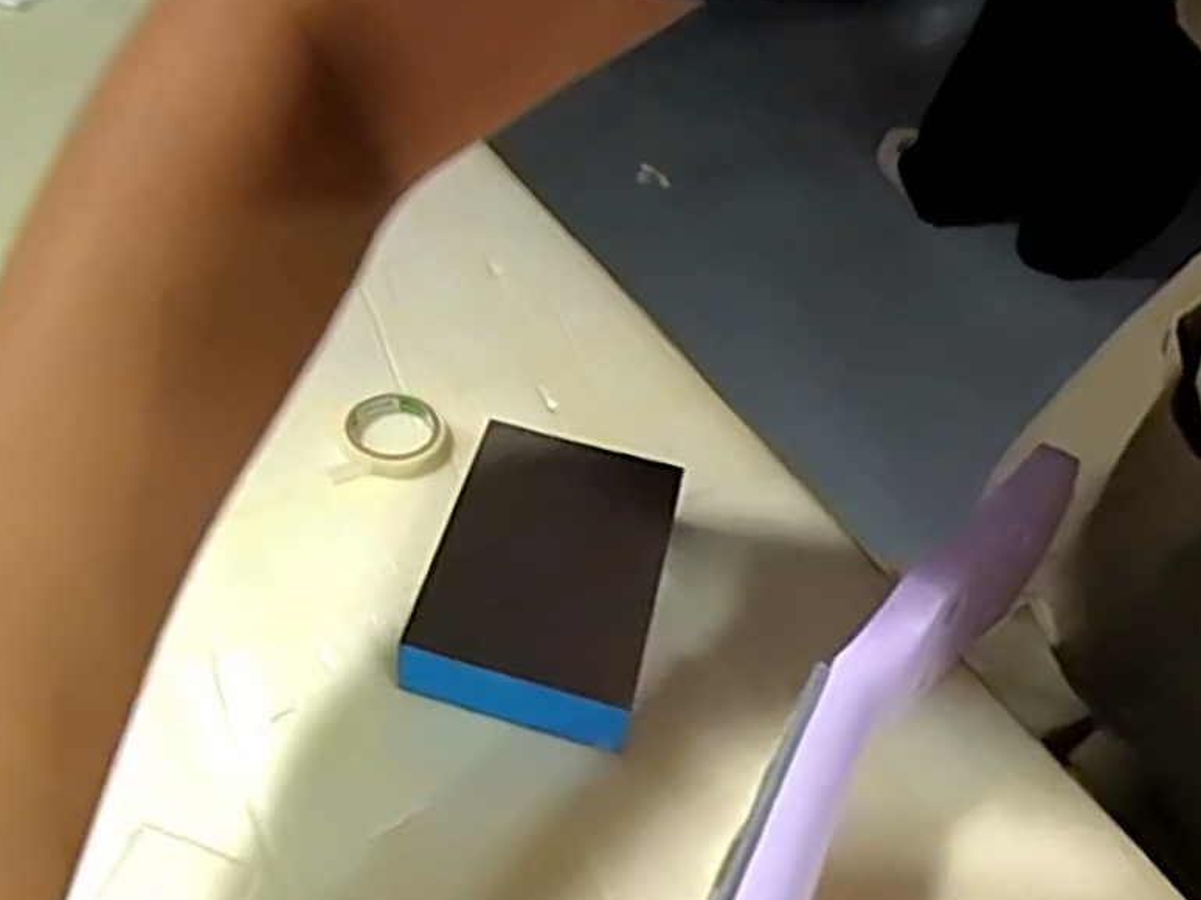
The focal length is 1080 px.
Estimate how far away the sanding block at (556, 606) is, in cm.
34.5
